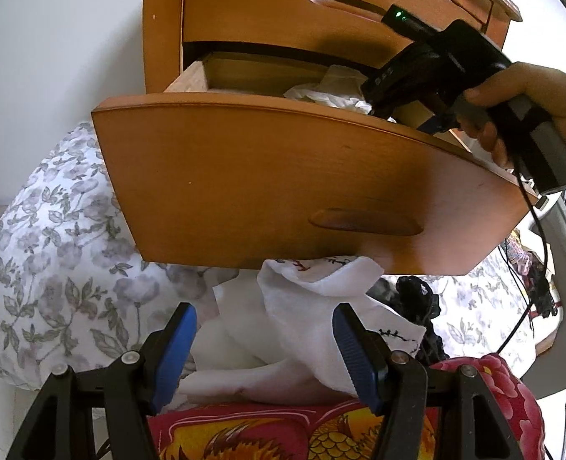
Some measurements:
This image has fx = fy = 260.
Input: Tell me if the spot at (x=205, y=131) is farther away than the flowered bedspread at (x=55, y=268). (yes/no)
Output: No.
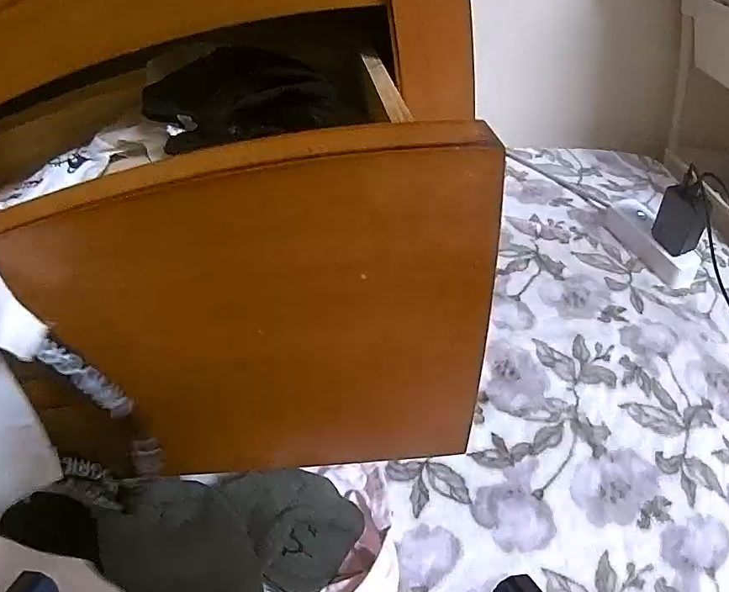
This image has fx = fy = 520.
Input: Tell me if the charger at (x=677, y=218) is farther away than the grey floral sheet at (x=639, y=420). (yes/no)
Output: Yes.
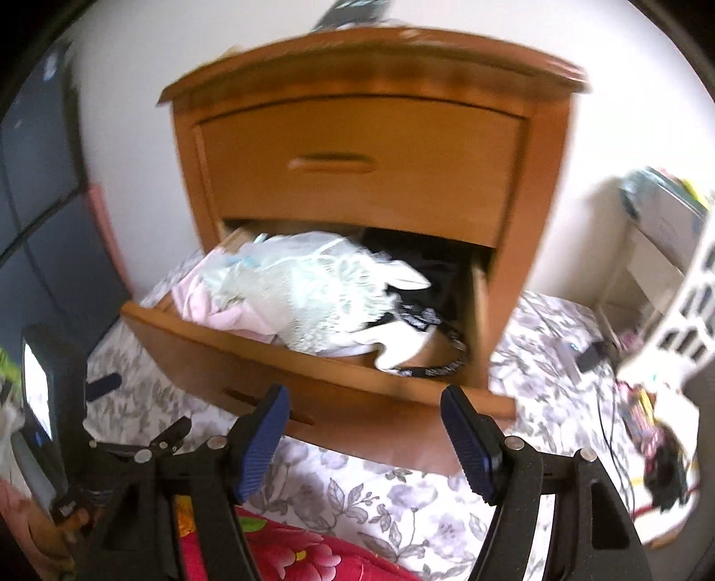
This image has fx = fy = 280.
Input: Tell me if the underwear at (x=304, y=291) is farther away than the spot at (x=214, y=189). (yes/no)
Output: No.
